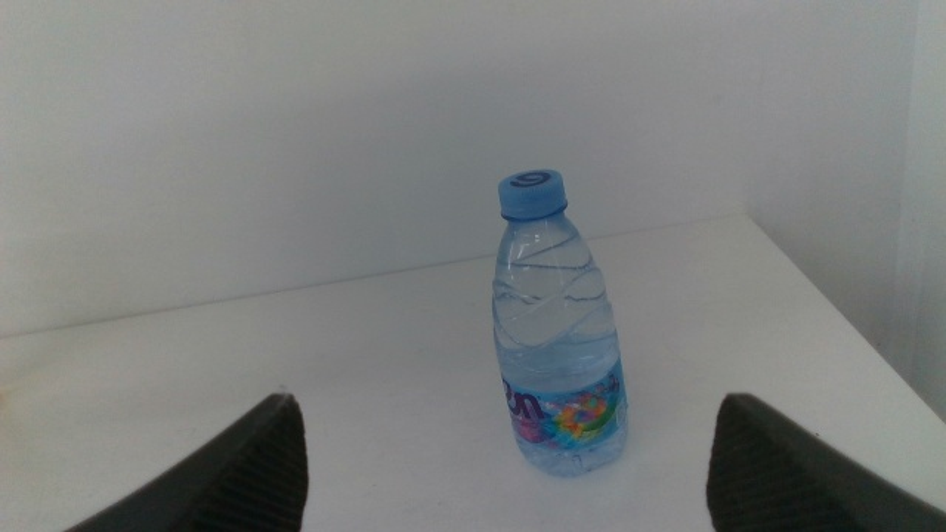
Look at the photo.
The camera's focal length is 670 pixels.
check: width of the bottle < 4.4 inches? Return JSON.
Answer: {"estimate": true}
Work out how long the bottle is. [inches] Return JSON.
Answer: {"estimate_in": 6.5}
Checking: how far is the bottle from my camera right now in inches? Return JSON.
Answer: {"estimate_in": 13.0}
